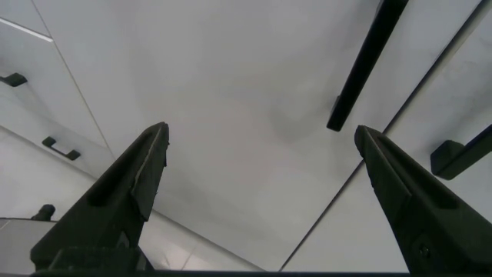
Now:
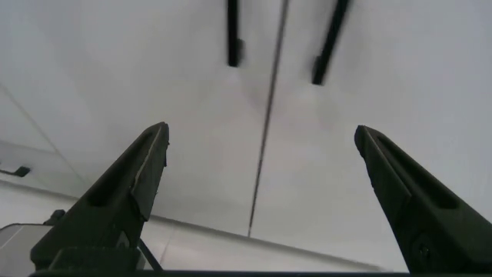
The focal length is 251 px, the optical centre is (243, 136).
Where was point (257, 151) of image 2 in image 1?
[327, 201]
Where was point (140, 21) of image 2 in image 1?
[253, 55]
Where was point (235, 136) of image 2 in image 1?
[308, 180]
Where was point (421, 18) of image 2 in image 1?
out of view
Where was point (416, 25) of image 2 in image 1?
out of view
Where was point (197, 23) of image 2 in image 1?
[316, 71]
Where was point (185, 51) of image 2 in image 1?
[290, 92]
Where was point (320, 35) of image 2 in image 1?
[461, 116]
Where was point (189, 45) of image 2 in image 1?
[298, 88]
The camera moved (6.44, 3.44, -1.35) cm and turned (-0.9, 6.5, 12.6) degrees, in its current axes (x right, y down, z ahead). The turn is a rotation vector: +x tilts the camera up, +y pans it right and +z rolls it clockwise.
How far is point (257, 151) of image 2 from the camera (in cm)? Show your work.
Same point in image 1: (327, 201)
Lens distortion: small
With the camera's turn undone = (327, 201) rotated by (0.9, -6.5, -12.6) degrees = (307, 179)
Disparity in x = 307 − 257 = 50 px
Pixels from centre = 307 − 243 = 64 px
Depth = (focal length × move right − pixels from centre × move ahead) / disparity = (251 × 6.44 − 64 × (-1.35)) / 50 = (1616.44 − (-86.4)) / 50 = 1702.84 / 50 = 34.1 cm
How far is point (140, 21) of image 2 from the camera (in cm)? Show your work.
Same point in image 1: (253, 55)
Lens distortion: small
With the camera's turn undone = (253, 55) rotated by (0.9, -6.5, -12.6) degrees = (206, 53)
Disparity in x = 206 − 140 = 66 px
Pixels from centre = 206 − 243 = -37 px
Depth = (focal length × move right − pixels from centre × move ahead) / disparity = (251 × 6.44 − (-37) × (-1.35)) / 66 = (1616.44 − 49.95) / 66 = 1566.49 / 66 = 23.7 cm
